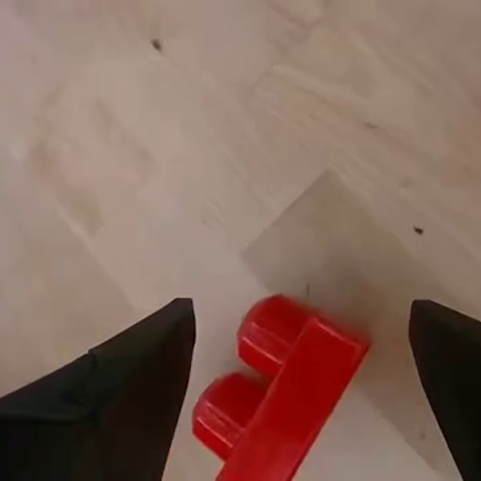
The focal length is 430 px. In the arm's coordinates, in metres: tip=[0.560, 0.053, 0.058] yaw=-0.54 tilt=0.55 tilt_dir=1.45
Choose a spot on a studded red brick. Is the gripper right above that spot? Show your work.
Studded red brick: at (279, 388)
Where the gripper would land: (321, 318)
Gap right in the picture ≈ -0.013 m
Gap up in the picture ≈ -0.021 m
Picture right, in the arm's axes = (cos(yaw), sin(yaw)) = (cos(-0.54), sin(-0.54)) = (0.858, -0.514)
Picture up, in the arm's axes = (-sin(yaw), cos(yaw)) = (0.514, 0.858)
Move = gap right × picture right + gap up × picture up = -0.013 × (0.858, -0.514) + (-0.021) × (0.514, 0.858) = (-0.022, -0.011) m
New position = tip + move = (0.560, 0.053) + (-0.022, -0.011) = (0.538, 0.042) m
Length of the move = √((-0.022)² + (-0.011)²) = 0.025 m
Lined up (within 0.02 m)? 0.025 ≥ 0.02, so no
